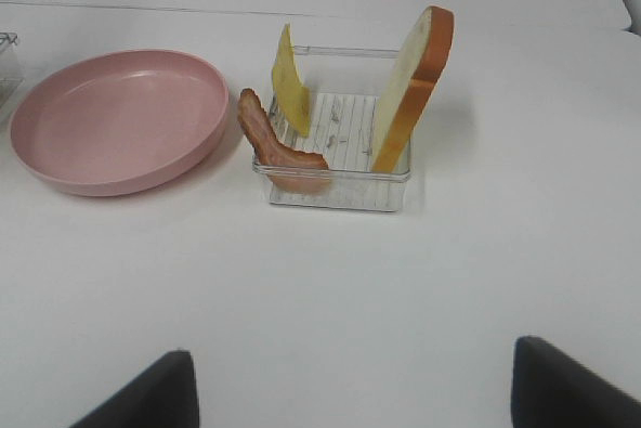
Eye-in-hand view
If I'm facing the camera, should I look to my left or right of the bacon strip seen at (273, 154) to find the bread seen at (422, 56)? left
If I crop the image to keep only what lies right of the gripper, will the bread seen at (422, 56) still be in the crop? yes
